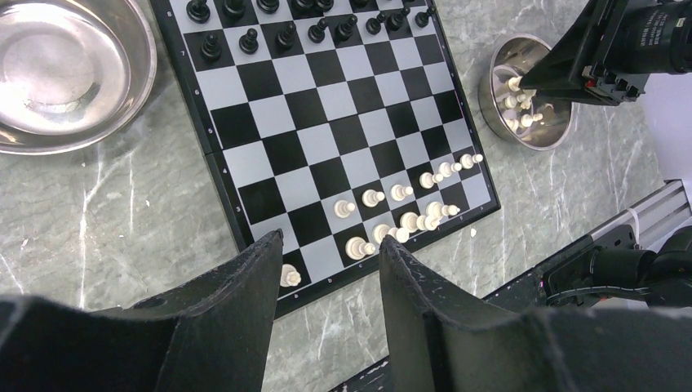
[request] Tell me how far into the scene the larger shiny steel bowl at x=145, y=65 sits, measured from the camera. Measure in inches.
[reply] 9.7 in
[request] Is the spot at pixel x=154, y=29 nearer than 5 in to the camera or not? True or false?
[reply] false
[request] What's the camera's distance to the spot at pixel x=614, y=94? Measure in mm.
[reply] 336 mm
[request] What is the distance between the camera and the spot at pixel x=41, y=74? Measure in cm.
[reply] 24.6 cm
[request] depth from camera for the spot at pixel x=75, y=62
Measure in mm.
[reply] 254 mm
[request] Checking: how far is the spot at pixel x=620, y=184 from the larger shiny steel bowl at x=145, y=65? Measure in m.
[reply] 0.630 m
